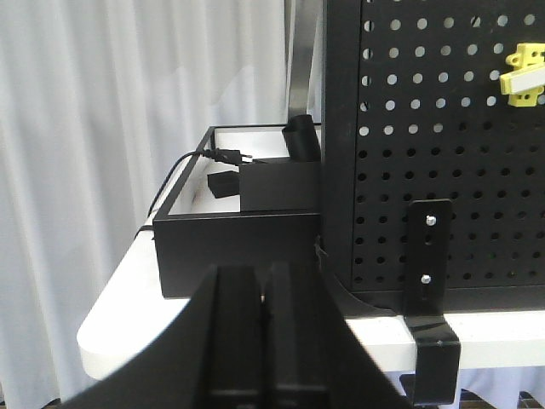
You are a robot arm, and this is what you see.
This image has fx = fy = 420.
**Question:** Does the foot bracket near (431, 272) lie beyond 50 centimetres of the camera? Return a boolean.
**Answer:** false

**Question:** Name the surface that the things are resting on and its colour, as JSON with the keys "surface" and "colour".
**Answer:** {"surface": "table", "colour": "white"}

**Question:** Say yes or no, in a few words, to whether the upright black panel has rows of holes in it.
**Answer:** Yes, it does.

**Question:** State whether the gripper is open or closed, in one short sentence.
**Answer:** The gripper looks closed.

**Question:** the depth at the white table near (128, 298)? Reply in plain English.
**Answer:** The scene depth at the white table near (128, 298) is 35.9 centimetres.

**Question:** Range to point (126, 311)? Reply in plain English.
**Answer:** Point (126, 311) sits 34.2 centimetres from the camera.

